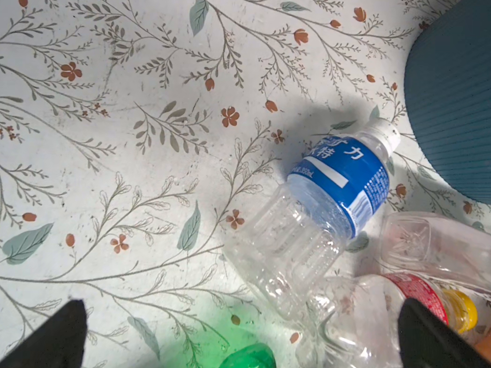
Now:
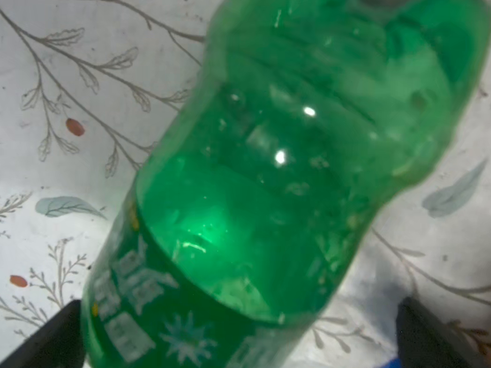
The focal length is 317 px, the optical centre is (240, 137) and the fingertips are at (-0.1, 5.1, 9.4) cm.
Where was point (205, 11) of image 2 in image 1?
[134, 285]
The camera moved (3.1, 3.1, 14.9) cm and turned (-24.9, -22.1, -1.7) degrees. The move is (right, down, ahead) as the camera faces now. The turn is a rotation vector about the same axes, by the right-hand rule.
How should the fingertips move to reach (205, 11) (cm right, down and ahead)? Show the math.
In image 1: (134, 285)
Lens distortion: small, but non-square pixels can throw off triangulation
Estimated depth ≈ 11.2 cm
Right of the camera ≈ -1.2 cm
Down from the camera ≈ -4.2 cm
Offset = (right, down, depth) - fingertips = (-1.2, -4.2, 11.2) - (-0.1, 5.1, 9.4) = (-1.1, -9.3, 1.8) cm
Between the fingers? no
